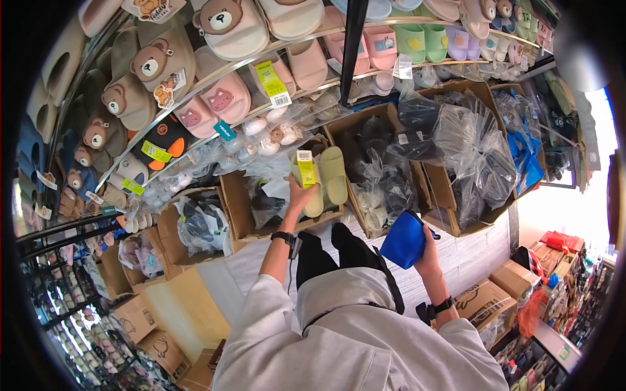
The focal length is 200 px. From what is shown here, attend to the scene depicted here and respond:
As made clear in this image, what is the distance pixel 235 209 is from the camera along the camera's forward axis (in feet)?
3.34

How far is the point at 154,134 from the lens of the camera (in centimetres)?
44.5

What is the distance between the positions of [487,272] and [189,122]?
8.608 ft

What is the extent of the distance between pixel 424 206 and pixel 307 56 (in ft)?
2.71

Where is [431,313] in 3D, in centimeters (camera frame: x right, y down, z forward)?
(29.1, 28.9, 39.0)

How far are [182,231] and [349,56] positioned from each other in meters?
1.43

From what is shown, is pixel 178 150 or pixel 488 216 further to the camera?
pixel 488 216

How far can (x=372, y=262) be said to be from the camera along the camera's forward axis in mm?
687

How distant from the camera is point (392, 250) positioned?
1.672ft

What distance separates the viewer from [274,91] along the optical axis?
19.31 inches

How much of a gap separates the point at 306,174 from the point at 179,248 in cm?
113.4

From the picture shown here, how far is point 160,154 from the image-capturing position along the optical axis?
502 millimetres

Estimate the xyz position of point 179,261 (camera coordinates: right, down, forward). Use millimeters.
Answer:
(-965, 428, 1120)

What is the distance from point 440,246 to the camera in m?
1.51

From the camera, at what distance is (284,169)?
824 mm

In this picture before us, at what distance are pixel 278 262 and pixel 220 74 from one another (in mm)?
451

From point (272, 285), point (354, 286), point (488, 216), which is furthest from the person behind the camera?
point (488, 216)

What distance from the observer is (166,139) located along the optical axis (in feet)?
1.59

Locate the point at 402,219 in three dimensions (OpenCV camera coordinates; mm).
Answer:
(236, 52, 518)

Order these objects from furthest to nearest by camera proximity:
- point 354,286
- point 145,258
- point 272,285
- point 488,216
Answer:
point 145,258 → point 488,216 → point 354,286 → point 272,285

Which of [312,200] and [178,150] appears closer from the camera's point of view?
[178,150]

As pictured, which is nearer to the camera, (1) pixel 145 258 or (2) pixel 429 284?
(2) pixel 429 284

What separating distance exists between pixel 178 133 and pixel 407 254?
2.535 feet
